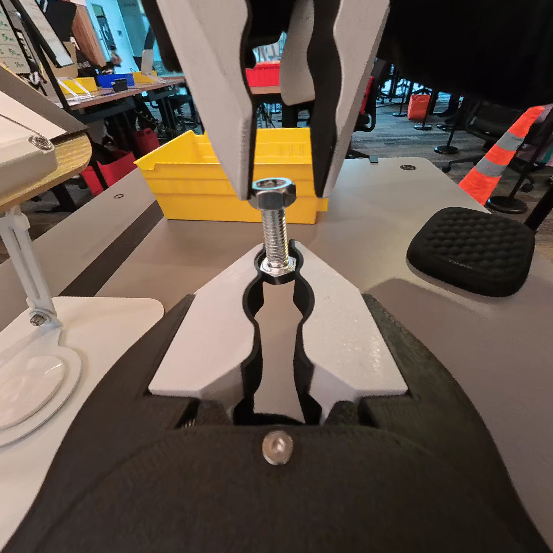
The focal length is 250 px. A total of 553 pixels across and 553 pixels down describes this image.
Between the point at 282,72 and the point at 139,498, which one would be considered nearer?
the point at 139,498

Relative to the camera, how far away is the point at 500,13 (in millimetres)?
162

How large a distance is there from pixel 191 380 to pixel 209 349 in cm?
1.0

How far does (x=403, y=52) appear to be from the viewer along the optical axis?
19.2 cm

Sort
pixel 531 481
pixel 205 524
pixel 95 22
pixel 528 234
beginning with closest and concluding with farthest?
1. pixel 205 524
2. pixel 531 481
3. pixel 528 234
4. pixel 95 22

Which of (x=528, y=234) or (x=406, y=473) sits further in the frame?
(x=528, y=234)

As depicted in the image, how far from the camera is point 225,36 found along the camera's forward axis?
6.8cm

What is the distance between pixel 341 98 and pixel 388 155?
127.22 inches

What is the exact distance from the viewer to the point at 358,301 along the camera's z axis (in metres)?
0.09

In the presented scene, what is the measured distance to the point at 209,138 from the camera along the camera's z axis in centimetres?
8.3

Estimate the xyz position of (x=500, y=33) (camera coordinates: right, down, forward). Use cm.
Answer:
(15.4, -16.7, 16.9)

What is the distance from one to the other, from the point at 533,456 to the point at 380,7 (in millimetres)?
271

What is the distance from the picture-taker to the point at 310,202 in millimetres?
385

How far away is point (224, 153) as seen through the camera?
0.08 metres

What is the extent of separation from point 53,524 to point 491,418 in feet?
0.85

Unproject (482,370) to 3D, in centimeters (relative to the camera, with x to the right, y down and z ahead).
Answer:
(18.1, 8.2, 22.0)

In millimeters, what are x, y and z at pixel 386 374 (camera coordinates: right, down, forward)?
(29, 26, 67)

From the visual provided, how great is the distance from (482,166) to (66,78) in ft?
9.36

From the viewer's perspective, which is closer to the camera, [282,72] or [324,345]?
[324,345]

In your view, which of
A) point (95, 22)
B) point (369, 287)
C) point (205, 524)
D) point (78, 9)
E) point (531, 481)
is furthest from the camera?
point (95, 22)

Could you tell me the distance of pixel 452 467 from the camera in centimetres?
5.0

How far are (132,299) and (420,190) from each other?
52.6 cm

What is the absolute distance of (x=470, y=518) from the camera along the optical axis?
0.04 metres
